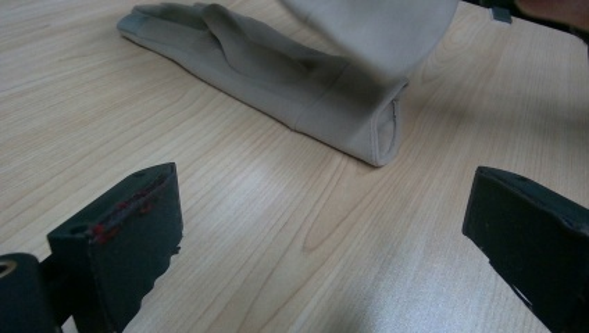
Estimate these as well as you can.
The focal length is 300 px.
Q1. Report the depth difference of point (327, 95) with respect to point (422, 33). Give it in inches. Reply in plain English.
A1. Subtracting the depth of point (422, 33) from that of point (327, 95) gives 2.6 inches.

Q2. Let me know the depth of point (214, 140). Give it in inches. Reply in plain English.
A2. From the lens, point (214, 140) is about 7.1 inches away.

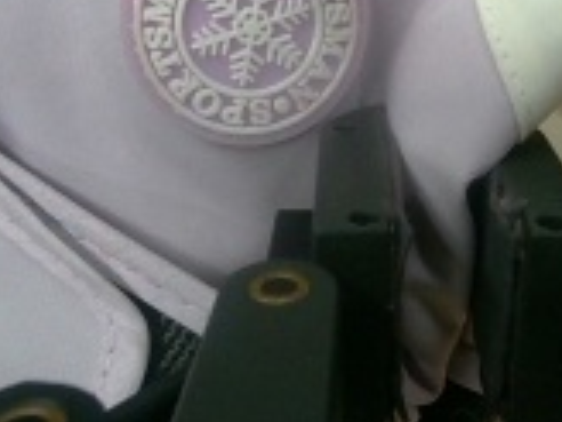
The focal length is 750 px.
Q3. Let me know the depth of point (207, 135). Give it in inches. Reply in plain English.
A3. From the lens, point (207, 135) is about 3.5 inches away.

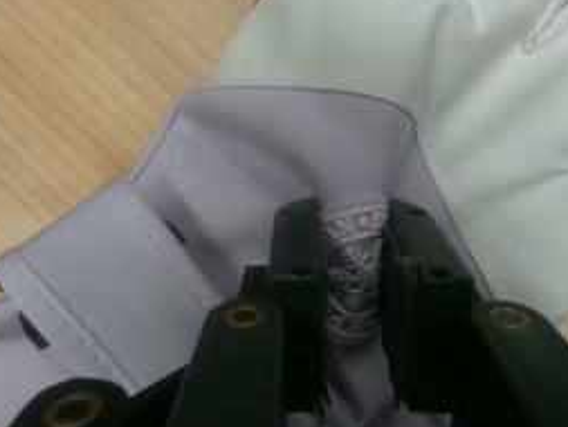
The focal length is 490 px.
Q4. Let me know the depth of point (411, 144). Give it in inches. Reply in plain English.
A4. From the lens, point (411, 144) is about 4.4 inches away.

